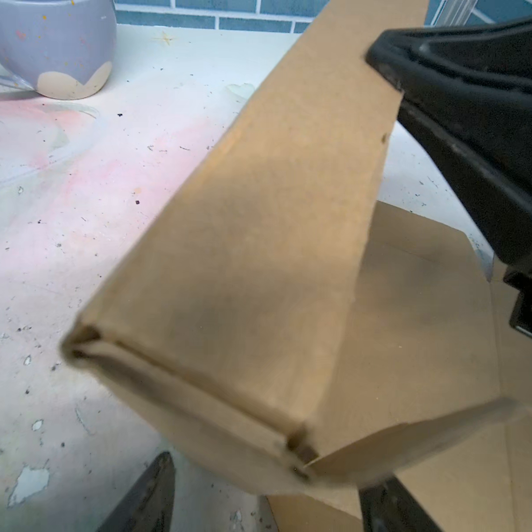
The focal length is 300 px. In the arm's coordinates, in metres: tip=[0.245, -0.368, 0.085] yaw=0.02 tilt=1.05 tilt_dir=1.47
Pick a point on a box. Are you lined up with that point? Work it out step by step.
Box: pixel (263, 276)
Spot straight below the gripper: (232, 477)
Error right in the image ≈ -0.010 m (as if seen from straight overhead; perspective puts the point's pixel right of the landing spot)
Error up in the image ≈ 0.026 m
Image right, in the arm's axes = (cos(yaw), sin(yaw)) = (cos(0.02), sin(0.02)) = (1.000, 0.020)
Image up, in the arm's axes = (-sin(yaw), cos(yaw)) = (-0.020, 1.000)
Move = error right × image right + error up × image up = -0.010 × (1.000, 0.020) + 0.026 × (-0.020, 1.000) = (-0.011, 0.026) m
New position = tip + move = (0.245, -0.368) + (-0.011, 0.026) = (0.234, -0.342) m
Length of the move = √((-0.011)² + 0.026²) = 0.028 m
Lined up (within 0.02 m)? 0.028 ≥ 0.02, so no
